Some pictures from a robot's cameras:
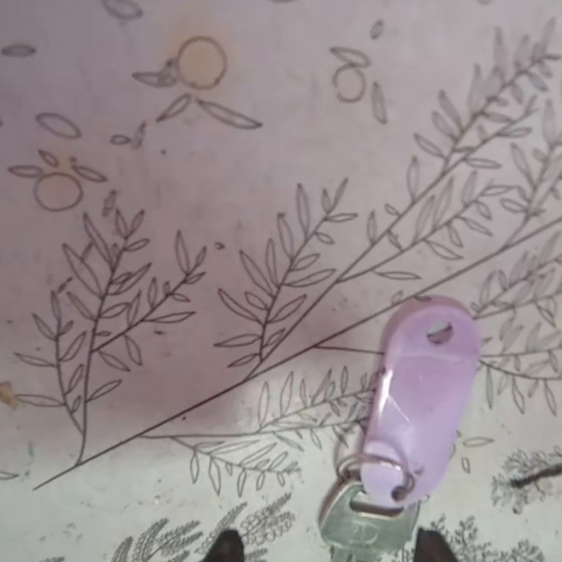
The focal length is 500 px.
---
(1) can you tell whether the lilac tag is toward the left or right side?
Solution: Right
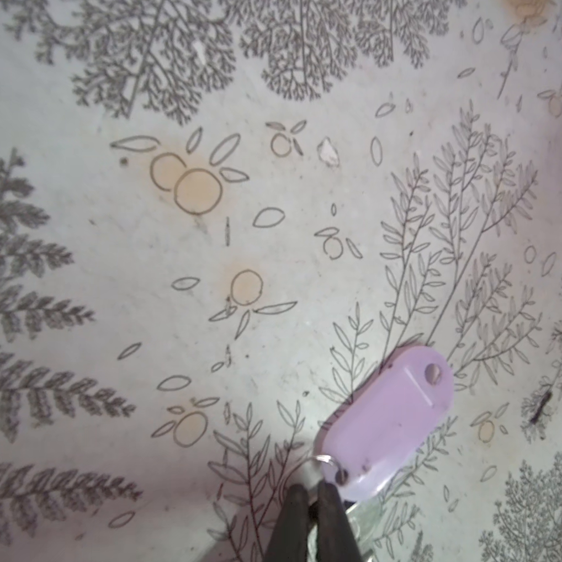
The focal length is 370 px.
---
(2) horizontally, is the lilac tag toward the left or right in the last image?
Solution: Right
